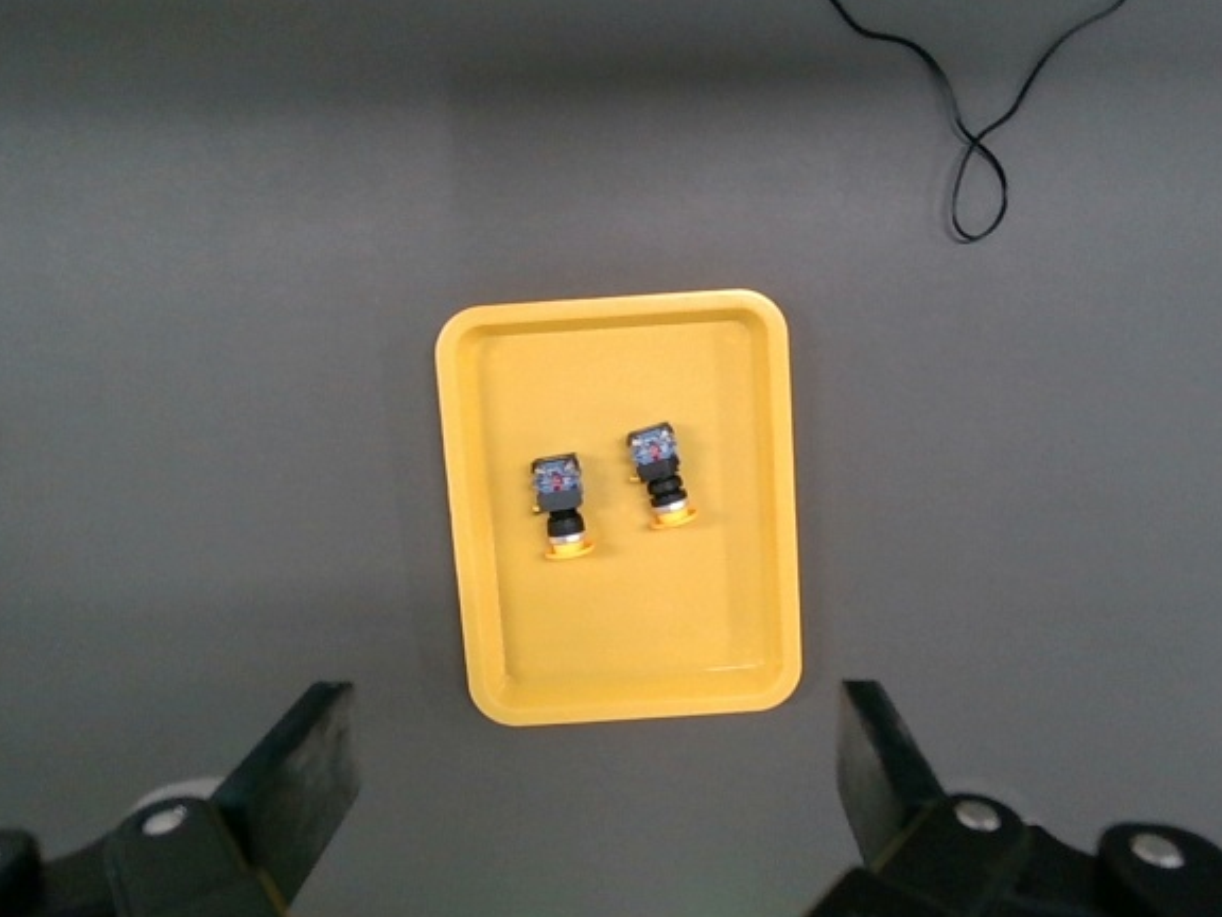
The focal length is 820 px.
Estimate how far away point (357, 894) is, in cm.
71.1
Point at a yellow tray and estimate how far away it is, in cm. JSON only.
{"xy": [675, 620], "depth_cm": 67.6}
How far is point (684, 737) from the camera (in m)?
0.691
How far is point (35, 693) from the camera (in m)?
0.689
